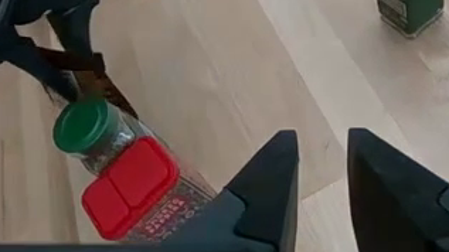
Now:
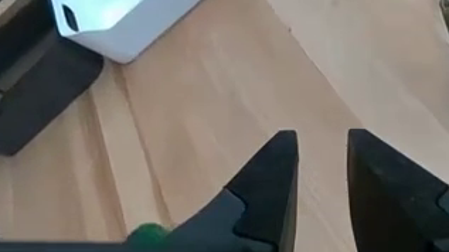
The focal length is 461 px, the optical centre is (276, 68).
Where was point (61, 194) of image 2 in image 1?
[1, 89]
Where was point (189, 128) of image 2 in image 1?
[135, 43]
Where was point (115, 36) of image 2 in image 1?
out of view
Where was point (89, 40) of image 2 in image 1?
out of view
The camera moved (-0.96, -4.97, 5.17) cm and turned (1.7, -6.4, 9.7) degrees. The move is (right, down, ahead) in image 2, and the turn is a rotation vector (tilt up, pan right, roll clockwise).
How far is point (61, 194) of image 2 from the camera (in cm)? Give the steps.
Same point in image 1: (1, 89)
Lens distortion: small
With the camera's turn undone = (1, 89) rotated by (-1.7, 6.4, -9.7) degrees = (74, 141)
Disparity in y = 141 - 194 = -53 px
Pixels from centre = 141 - 68 = 73 px
Depth = (focal length * move down - pixels from centre * move ahead) / disparity = (461 * (-4.97) - 73 * 5.17) / (-53) = (-2291.17 - 377.41) / (-53) = -2668.58 / (-53) = 50.4 cm
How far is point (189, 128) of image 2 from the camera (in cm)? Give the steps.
Same point in image 1: (135, 43)
Lens distortion: small
With the camera's turn undone = (135, 43) rotated by (-1.7, 6.4, -9.7) degrees = (189, 76)
Disparity in y = 76 - 128 = -52 px
Pixels from centre = 76 - 68 = 8 px
Depth = (focal length * move down - pixels from centre * move ahead) / disparity = (461 * (-4.97) - 8 * 5.17) / (-52) = (-2291.17 - 41.36) / (-52) = -2332.53 / (-52) = 44.9 cm
